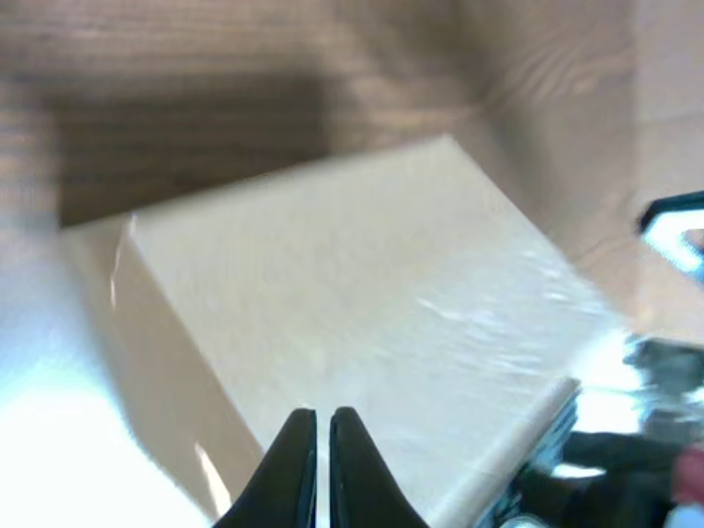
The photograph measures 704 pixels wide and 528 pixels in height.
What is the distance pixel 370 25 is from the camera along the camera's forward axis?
372mm

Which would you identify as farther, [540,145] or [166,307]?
[540,145]

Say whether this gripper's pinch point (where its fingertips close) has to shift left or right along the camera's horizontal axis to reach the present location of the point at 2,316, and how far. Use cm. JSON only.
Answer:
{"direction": "left", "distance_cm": 15.6}

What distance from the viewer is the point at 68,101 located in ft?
0.737

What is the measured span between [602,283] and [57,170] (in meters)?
0.789

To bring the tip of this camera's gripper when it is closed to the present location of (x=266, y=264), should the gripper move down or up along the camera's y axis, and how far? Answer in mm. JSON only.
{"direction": "up", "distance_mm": 34}

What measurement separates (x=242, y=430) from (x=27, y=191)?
0.160m

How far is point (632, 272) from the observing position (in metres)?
0.906

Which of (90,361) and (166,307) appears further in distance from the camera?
(90,361)

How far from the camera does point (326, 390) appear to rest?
0.565 ft

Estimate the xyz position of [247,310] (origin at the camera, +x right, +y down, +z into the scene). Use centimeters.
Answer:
(-3.8, 1.7, 16.9)

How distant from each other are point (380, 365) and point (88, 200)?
16.9cm

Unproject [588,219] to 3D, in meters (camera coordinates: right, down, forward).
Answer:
(0.350, -0.066, 0.728)

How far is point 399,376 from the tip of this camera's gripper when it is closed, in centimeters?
10.1

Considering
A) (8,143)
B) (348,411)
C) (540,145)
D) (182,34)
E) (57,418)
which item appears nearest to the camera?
(348,411)

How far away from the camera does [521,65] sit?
1.800 ft

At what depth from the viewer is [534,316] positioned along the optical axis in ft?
0.790

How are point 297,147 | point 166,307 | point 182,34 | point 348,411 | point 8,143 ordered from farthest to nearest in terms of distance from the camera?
point 297,147 > point 182,34 > point 8,143 > point 166,307 > point 348,411

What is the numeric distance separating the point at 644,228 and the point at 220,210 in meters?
0.199

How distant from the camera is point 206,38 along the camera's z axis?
27.4 cm

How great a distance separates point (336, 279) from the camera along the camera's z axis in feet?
0.648

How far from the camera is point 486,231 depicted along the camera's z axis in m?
0.257

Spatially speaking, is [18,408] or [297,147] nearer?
[18,408]

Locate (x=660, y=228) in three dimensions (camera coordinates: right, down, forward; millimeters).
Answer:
(145, -17, 233)

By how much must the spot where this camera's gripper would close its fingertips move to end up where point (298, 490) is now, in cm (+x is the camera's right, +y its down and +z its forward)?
(0.0, -0.4, -3.2)

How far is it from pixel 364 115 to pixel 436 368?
0.773 ft

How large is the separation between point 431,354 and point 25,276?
0.193 meters
